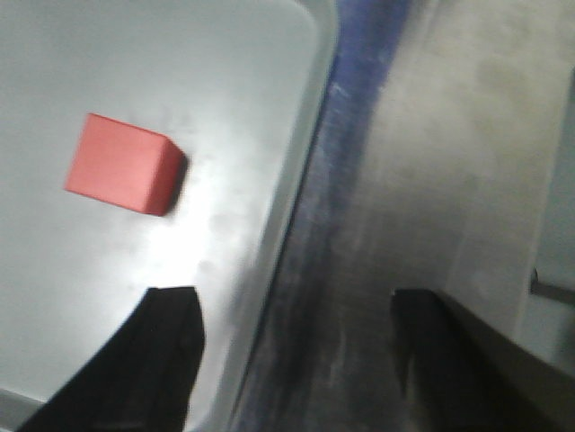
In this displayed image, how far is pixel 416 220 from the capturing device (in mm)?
241

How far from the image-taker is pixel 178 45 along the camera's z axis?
0.792 feet

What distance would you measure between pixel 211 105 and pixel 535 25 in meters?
0.187

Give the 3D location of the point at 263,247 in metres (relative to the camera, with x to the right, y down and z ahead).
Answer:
(-0.013, 0.025, 0.233)

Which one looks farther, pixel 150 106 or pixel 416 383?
pixel 150 106

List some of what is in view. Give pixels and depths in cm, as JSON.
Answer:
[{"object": "flat grey metal tray", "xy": [225, 109], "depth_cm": 24.1}, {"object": "small matte red cube", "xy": [120, 165], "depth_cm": 19.4}]

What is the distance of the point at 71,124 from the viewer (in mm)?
241

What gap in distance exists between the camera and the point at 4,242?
0.766 feet

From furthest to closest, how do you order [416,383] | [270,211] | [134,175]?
[270,211] > [134,175] > [416,383]

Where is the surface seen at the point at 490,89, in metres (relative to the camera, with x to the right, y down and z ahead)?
(0.112, -0.061, 0.249)

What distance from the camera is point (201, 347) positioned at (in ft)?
0.384

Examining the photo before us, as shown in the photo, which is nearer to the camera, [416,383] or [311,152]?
[416,383]

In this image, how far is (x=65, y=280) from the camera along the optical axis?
0.230 metres

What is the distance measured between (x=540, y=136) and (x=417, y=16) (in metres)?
0.095

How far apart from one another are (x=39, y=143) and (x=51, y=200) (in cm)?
3.2

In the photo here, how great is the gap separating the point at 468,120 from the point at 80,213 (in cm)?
21.7

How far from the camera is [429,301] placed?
104 mm

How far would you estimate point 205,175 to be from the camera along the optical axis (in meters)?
0.238
